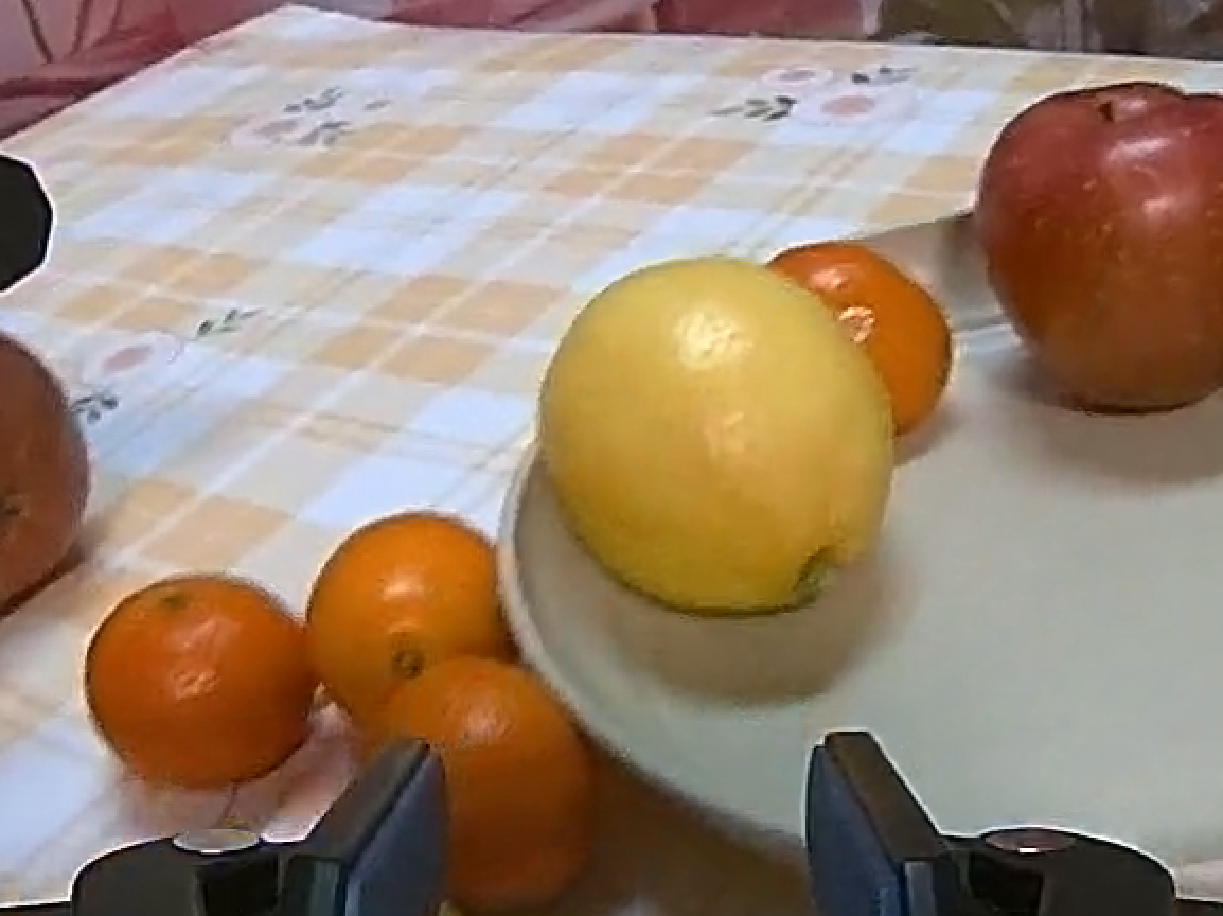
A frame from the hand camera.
With the lemon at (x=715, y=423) as the fixed target, is the beige plate at (x=1162, y=635) moved down or up in the image?
Answer: up
If the fingers spread to 2.6 cm, is the lemon narrow enough for them? Reply YES or NO.
Answer: NO
which direction does the lemon need to be dragged to reach the red apple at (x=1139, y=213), right or left?
Answer: right
The lemon stays where it is. Does the beige plate at (x=1162, y=635) need to be moved left or right to reach it?
Answer: left
From what you can see on screen, is the red apple up or down from the lemon?
Answer: up
